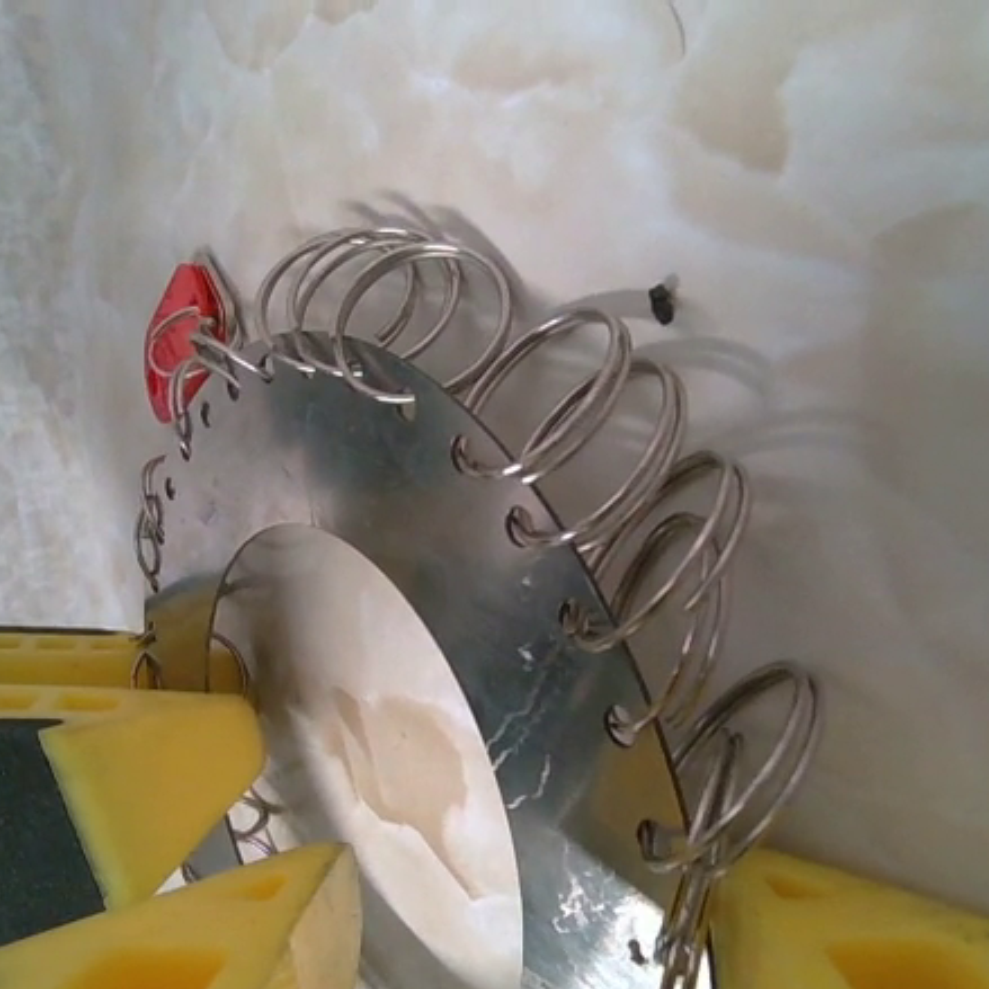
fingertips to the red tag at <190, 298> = 5.3 inches
